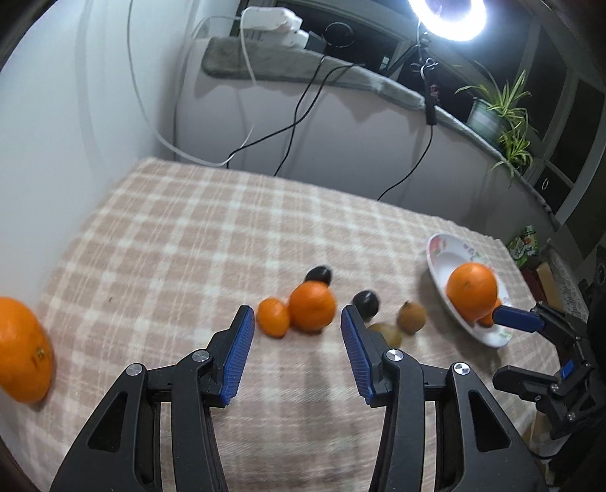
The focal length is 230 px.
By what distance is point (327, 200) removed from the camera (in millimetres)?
311

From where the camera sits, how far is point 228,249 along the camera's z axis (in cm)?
21.0

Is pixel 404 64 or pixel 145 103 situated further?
pixel 404 64

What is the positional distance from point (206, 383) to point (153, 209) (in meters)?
0.22

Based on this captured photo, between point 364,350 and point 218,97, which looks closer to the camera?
point 364,350

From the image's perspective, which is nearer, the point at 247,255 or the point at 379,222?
the point at 247,255

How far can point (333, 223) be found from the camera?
0.28m

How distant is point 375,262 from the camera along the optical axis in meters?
0.25

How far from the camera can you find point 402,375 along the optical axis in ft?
0.21

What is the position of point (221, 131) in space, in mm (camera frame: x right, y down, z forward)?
(-154, -239, 402)

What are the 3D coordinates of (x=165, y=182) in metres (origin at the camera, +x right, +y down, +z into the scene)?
(-0.167, -0.086, 0.249)

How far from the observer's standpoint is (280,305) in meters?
0.16

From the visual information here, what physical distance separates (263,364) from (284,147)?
1.356 feet

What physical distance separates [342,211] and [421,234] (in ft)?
0.46

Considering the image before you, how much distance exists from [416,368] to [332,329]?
0.395 feet

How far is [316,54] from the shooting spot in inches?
11.75

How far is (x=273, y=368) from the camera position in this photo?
146 millimetres

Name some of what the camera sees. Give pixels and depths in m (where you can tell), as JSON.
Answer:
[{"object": "orange", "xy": [313, 307], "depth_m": 0.162}, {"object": "flowered plate", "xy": [439, 250], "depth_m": 0.274}, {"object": "potted plant", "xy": [500, 114]}, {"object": "checked tablecloth", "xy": [189, 235], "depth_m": 0.207}, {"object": "tangerine", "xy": [273, 316], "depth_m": 0.159}]
